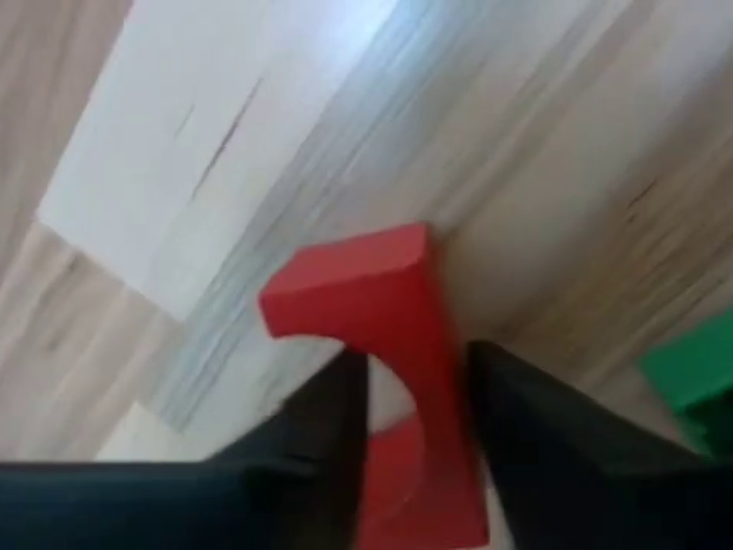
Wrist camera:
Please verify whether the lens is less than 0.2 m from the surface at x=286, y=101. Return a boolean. True
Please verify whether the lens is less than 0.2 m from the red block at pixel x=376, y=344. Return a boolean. True
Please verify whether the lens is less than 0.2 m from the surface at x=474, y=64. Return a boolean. True
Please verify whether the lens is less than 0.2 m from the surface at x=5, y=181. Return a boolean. True
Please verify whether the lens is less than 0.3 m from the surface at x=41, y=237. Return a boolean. True
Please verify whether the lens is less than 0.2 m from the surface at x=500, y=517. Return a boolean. True
